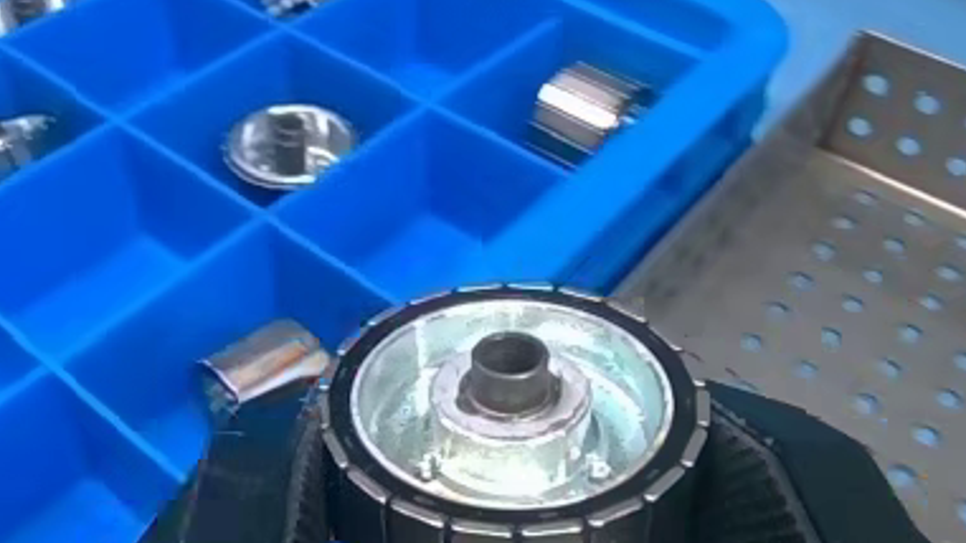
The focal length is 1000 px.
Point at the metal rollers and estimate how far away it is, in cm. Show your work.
Position in the image: (508, 475)
Edges: (338, 485), (690, 485)
Span in pixels = 690 - 338 = 352 px
Real span ≈ 2.9 cm
Distance = focal length * real span / span in pixels = 1000 * 2.9 / 352 = 8.2 cm
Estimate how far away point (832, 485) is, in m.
0.072
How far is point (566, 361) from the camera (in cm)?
9.2
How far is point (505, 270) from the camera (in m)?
0.207
